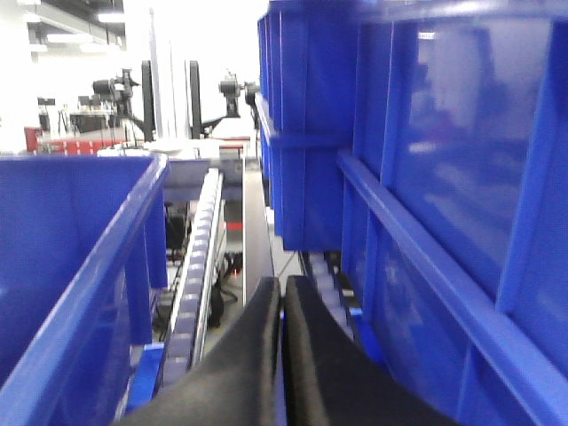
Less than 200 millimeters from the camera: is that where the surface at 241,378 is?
yes
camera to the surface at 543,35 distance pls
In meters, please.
0.197 meters
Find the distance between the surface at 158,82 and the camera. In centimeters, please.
219.6 centimeters
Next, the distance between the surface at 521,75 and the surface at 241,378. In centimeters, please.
20.8 centimeters
